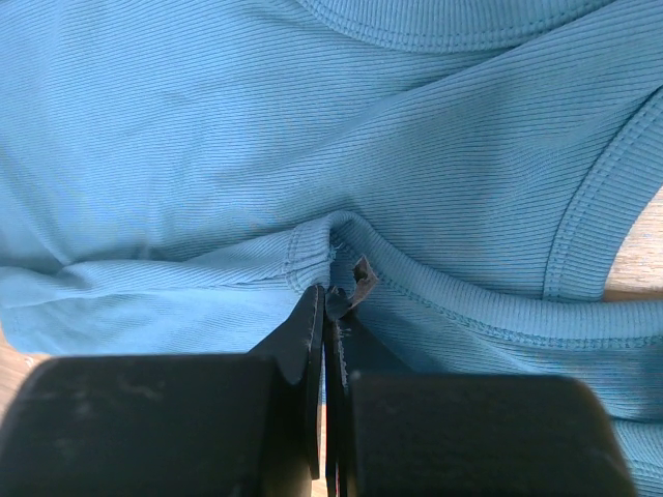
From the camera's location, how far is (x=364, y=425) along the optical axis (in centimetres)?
3.2

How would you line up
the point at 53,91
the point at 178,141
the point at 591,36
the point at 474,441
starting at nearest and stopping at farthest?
the point at 474,441, the point at 591,36, the point at 178,141, the point at 53,91

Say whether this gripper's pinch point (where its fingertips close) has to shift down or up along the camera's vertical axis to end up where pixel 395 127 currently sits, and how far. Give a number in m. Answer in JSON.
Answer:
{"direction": "up", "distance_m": 0.062}

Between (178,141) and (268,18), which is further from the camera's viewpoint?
(178,141)

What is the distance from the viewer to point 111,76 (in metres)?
0.20

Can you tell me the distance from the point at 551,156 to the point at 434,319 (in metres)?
0.08

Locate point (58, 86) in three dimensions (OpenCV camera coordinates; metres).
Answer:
(-0.148, -0.087, 0.216)

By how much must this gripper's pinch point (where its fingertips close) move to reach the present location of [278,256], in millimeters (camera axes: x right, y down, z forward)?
(-21, -14, 24)

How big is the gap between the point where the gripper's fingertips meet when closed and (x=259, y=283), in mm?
42

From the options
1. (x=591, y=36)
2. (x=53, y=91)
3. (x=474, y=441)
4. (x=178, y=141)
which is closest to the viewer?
(x=474, y=441)

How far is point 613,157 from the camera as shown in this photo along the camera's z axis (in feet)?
0.41

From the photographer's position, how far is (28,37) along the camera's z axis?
213 mm

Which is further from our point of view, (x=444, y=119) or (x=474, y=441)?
(x=444, y=119)

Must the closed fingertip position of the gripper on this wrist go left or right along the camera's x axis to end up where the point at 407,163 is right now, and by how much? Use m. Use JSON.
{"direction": "right", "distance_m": 0.031}

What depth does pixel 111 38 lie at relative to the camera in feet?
0.62

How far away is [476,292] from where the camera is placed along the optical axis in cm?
15.7

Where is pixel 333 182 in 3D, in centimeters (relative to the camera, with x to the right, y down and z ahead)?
(0.0, -2.7, 16.7)

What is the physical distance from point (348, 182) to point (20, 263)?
0.29 metres

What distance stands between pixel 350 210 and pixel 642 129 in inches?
3.96

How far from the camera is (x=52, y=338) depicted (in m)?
0.31

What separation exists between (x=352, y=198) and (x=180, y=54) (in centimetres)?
10.0

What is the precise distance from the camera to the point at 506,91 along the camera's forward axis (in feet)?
0.43

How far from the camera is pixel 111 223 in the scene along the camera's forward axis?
239 mm

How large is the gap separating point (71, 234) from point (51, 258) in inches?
1.62

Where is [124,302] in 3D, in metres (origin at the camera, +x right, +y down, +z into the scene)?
(-0.132, 0.035, 0.255)

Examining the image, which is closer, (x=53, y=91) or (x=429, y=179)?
(x=429, y=179)

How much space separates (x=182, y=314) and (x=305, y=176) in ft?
0.40
